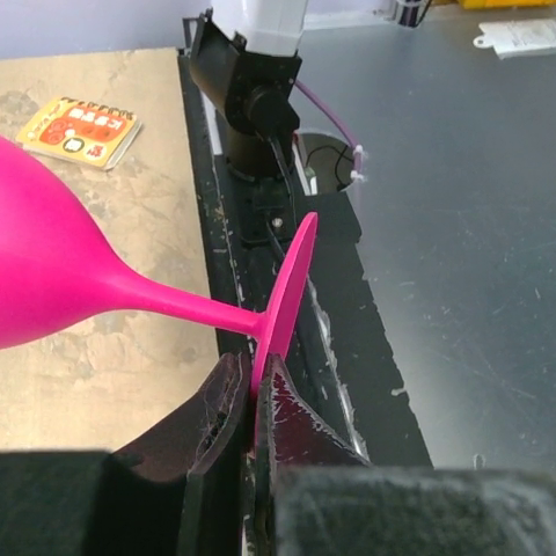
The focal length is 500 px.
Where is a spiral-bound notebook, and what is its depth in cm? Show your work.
Pixel: (80, 132)
Endpoints: (31, 119), (130, 143)
Size in pixels = sqrt((130 - 31)^2 + (143 - 119)^2) = 102 px
Real size ≈ 11.5 cm
Depth = focal length * real size / size in pixels = 500 * 11.5 / 102 = 56.4 cm
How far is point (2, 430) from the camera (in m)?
0.355
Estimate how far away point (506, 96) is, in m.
0.598
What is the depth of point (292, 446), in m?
0.080
